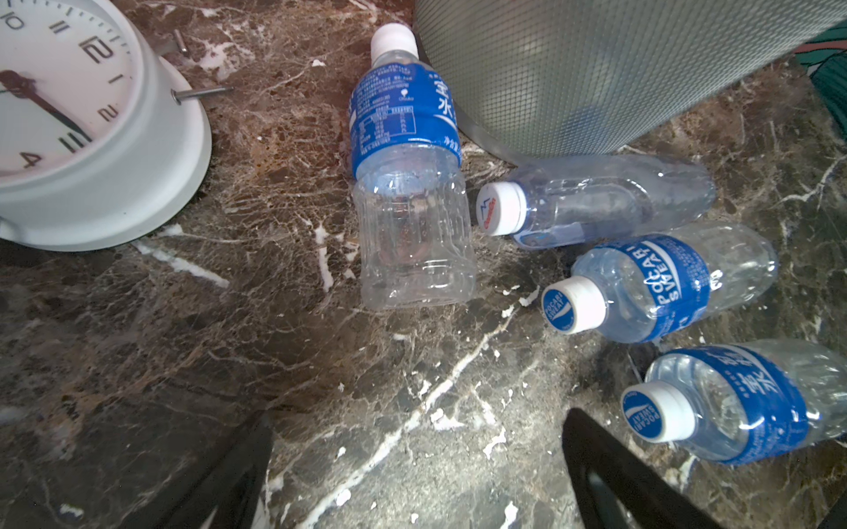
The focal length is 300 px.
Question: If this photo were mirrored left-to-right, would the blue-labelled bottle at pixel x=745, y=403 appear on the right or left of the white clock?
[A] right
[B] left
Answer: B

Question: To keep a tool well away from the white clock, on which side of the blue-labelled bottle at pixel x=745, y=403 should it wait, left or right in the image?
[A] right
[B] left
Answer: A

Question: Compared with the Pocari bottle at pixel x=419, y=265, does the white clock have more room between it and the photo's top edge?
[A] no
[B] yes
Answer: A

